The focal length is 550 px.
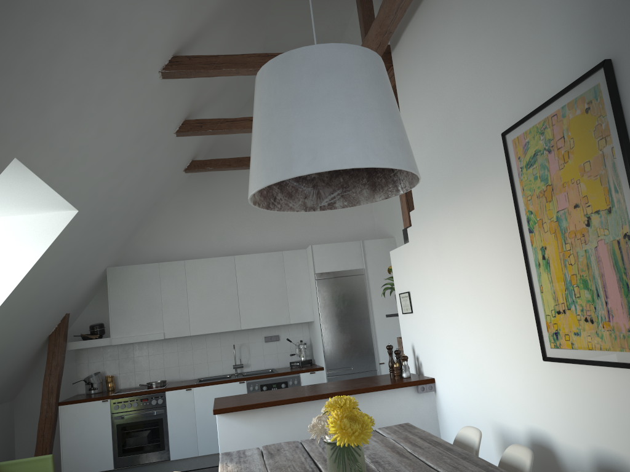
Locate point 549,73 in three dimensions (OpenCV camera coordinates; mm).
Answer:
(1068, -743, 2490)

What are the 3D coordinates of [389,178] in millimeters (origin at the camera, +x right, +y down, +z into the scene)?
(329, -256, 2423)

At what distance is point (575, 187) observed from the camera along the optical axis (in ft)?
7.66

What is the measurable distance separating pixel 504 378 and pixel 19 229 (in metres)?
3.84

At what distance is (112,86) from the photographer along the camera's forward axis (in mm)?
3696

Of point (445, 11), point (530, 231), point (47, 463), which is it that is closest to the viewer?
point (530, 231)

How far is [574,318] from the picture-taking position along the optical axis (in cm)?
242

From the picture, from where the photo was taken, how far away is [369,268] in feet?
21.9

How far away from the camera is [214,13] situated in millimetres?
4502

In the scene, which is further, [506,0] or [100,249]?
[100,249]

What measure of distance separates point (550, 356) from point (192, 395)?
14.5ft

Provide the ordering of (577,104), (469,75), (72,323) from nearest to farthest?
(577,104) → (469,75) → (72,323)

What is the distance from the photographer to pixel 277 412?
4.00 m

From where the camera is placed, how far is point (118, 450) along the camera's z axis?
231 inches

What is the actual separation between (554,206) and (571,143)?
0.30 m

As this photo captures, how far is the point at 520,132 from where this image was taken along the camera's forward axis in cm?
270

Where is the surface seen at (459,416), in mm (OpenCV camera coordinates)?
(1007, 1259, 3792)

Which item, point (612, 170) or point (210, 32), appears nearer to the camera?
point (612, 170)

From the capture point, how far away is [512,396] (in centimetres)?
307

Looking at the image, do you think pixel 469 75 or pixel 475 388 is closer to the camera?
pixel 469 75

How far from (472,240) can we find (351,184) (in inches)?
46.9

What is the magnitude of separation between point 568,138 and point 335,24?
447cm

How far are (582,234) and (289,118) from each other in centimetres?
134
